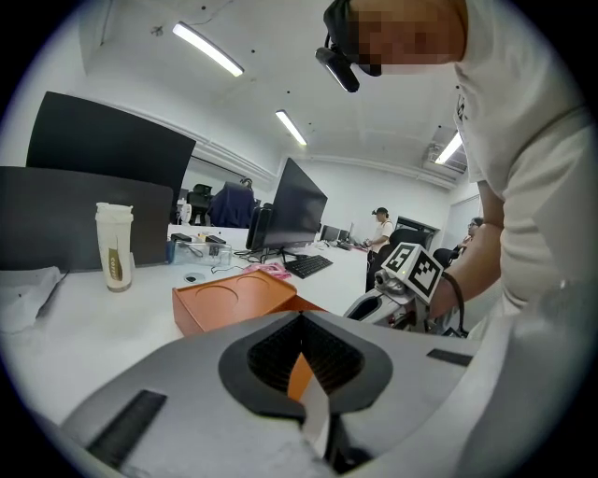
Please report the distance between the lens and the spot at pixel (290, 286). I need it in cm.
36.2
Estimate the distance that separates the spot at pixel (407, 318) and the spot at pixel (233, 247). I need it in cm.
81.5
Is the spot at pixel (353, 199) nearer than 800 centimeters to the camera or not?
Yes.
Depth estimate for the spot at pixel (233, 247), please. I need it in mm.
766
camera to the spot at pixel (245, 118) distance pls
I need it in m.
2.821
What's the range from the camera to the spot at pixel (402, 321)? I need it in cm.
18.4
